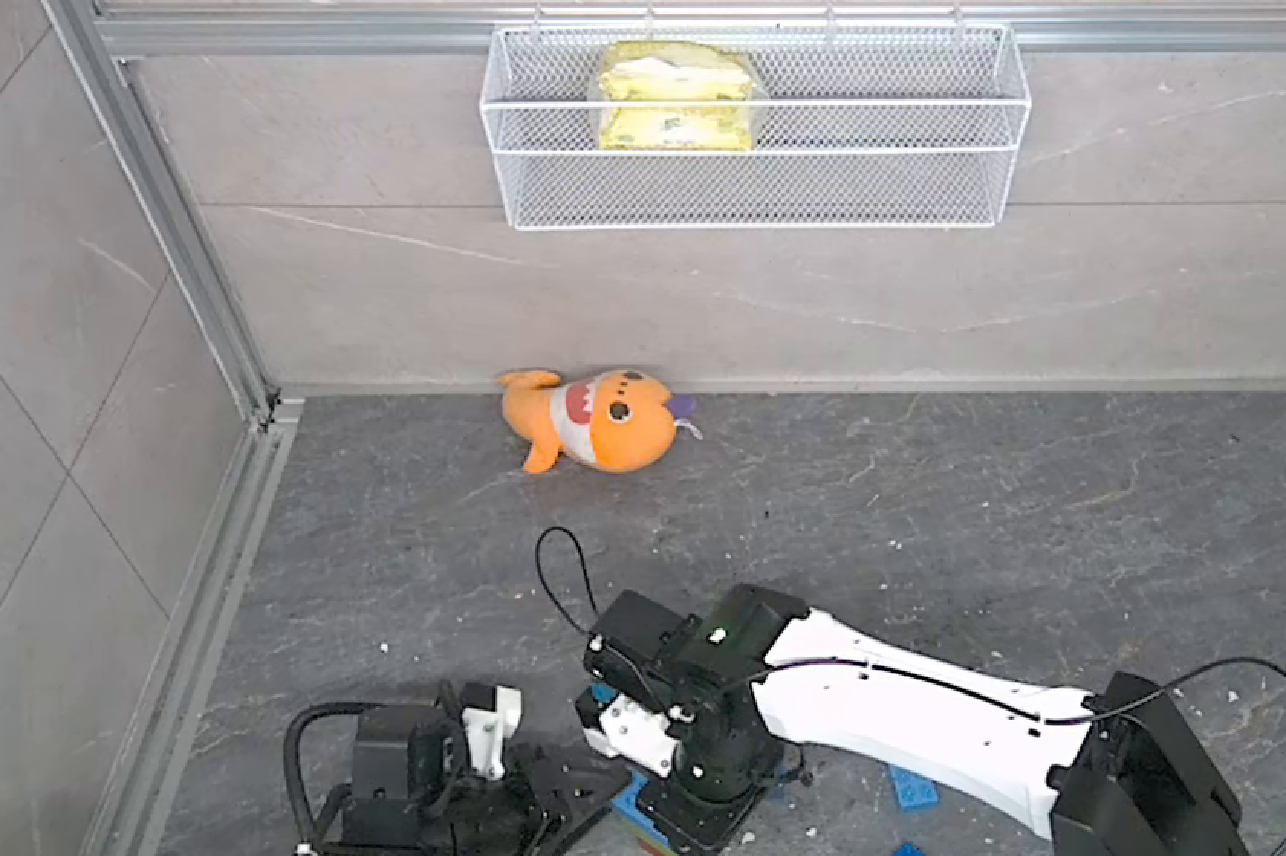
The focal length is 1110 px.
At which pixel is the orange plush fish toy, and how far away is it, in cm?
(620, 422), 108.5 cm
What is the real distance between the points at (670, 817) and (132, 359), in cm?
67.6
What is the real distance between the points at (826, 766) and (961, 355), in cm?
50.8
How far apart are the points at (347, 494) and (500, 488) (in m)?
0.158
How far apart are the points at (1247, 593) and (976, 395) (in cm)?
34.5
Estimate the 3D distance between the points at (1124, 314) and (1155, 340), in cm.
6.1
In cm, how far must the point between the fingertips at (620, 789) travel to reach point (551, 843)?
8.9
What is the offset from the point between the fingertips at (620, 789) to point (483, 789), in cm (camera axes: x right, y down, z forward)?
-9.0, -2.2, -8.0
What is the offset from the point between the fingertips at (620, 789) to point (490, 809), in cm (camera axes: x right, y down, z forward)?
-8.3, -1.1, -9.2
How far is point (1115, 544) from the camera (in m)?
1.100
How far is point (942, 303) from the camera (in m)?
1.190
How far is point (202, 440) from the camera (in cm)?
117.3
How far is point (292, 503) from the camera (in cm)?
114.3
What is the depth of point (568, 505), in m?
1.134
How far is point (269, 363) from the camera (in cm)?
124.2
